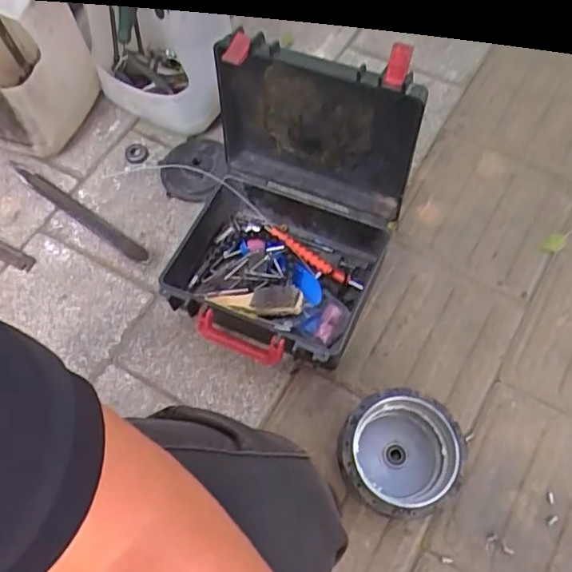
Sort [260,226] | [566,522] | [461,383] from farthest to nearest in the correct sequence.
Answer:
1. [260,226]
2. [461,383]
3. [566,522]

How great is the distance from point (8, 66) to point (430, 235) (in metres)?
0.903

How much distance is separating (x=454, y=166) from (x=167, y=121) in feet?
1.705

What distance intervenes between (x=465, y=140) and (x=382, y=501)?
62.2cm

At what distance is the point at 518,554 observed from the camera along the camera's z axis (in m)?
0.709

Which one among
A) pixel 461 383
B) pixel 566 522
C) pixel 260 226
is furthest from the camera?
pixel 260 226

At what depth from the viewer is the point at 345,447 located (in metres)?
0.709

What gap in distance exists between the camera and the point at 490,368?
0.817m

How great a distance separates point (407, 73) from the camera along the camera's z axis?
0.647 meters

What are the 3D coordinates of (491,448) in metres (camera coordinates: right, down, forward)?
(0.272, 0.215, 0.767)

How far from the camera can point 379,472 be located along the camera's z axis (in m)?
0.746

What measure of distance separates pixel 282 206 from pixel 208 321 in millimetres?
220

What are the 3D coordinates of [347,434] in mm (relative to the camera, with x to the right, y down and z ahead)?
(75, 184, 714)

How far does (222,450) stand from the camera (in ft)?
1.040

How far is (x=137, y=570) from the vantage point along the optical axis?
0.684ft

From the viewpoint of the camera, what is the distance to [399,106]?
0.688 meters

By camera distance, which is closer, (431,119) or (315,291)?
(315,291)

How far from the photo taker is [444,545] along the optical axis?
720 millimetres

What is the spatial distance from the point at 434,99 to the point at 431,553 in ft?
2.365

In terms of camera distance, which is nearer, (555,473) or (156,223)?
(555,473)

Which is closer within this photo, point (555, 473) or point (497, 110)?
point (555, 473)

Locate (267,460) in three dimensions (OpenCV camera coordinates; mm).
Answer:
(-10, 97, 322)

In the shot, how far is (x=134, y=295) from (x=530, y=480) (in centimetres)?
61.9
